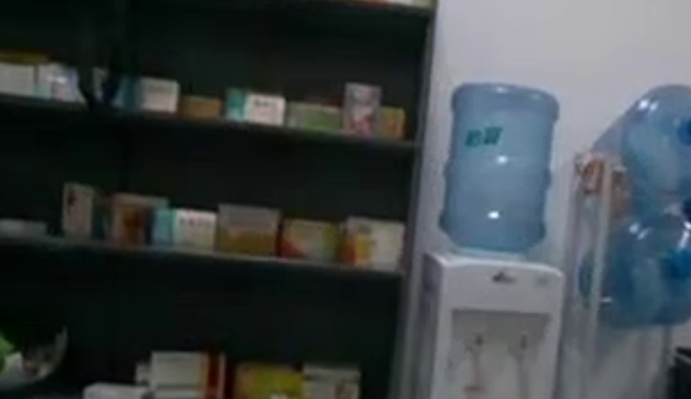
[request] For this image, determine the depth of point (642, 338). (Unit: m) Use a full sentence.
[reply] Point (642, 338) is at a depth of 2.075 m.
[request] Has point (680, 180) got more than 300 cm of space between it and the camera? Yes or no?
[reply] No.
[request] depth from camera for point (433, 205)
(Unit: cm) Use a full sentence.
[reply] In this image, the depth of point (433, 205) is roughly 202.8 cm.
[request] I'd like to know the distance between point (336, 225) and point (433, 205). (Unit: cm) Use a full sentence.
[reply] The real-world distance between point (336, 225) and point (433, 205) is approximately 27.5 cm.
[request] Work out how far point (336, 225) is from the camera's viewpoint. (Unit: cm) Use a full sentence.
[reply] Point (336, 225) is at a depth of 196.4 cm.
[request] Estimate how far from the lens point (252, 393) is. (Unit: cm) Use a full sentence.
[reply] Point (252, 393) lies at roughly 192.5 cm from the camera.
